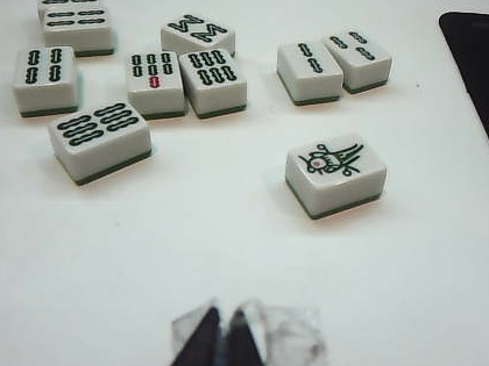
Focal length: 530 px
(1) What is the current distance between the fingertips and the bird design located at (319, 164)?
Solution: 176mm
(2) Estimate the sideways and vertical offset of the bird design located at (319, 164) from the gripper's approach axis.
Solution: right: 30mm; down: 71mm
